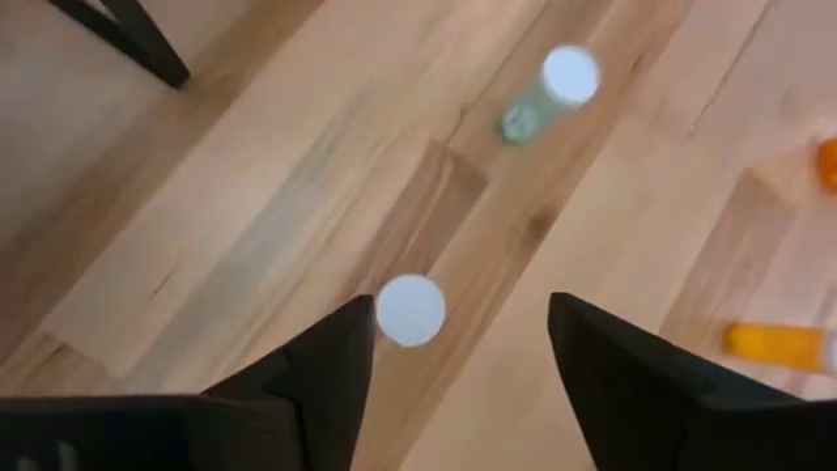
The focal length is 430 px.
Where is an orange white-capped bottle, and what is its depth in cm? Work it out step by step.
Position in the image: (794, 347)
Edges: (779, 364), (781, 326)
Span in the image = √((781 - 779)² + (364 - 326)²) = 38 px
Real span ≈ 2.0 cm
Depth = focal length · real span / span in the image = 430 · 2.0 / 38 = 22.6 cm
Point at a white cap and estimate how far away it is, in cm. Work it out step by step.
Position in the image: (570, 77)
Edges: (570, 45), (570, 106)
Span in the image = 106 - 45 = 61 px
Real span ≈ 2.7 cm
Depth = focal length · real span / span in the image = 430 · 2.7 / 61 = 19.0 cm
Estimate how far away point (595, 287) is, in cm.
24.3
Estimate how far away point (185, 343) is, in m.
0.199
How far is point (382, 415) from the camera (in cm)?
21.3
